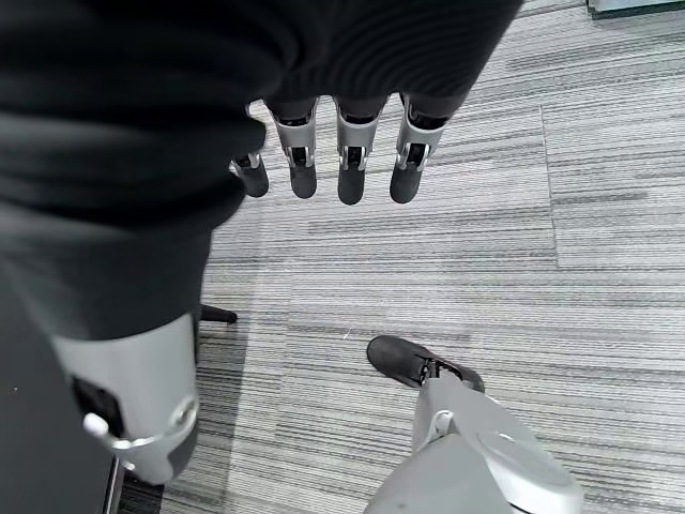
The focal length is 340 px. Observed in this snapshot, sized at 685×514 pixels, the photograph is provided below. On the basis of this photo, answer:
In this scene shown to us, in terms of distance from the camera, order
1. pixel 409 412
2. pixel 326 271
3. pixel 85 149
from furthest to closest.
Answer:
pixel 326 271, pixel 409 412, pixel 85 149

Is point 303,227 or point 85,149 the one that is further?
point 303,227

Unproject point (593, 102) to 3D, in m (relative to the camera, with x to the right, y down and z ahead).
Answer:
(0.444, -0.281, 0.556)

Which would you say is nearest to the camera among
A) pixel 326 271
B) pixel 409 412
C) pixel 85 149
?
pixel 85 149

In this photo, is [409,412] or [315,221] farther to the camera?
[315,221]

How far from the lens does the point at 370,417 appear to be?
545mm

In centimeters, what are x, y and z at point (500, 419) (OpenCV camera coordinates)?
(13.7, 11.5, 26.4)

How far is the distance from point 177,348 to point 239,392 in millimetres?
603

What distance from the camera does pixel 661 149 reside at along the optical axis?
50.9 centimetres

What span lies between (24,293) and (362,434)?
21.92 inches

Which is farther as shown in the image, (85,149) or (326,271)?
(326,271)

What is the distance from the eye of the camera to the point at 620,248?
500mm

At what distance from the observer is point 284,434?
22.96 inches

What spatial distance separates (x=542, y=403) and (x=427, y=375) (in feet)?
0.534

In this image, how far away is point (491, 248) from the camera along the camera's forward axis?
0.552 metres

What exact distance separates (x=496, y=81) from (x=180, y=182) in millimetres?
722

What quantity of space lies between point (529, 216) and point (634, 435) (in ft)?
1.101

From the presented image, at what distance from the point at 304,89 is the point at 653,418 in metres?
0.620

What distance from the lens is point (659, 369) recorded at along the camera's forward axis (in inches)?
17.85

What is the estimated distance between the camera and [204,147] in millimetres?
62

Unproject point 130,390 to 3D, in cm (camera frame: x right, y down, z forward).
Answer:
(-4.1, 2.5, 7.0)

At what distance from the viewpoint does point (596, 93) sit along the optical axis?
1.831ft

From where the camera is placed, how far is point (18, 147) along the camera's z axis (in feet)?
0.158
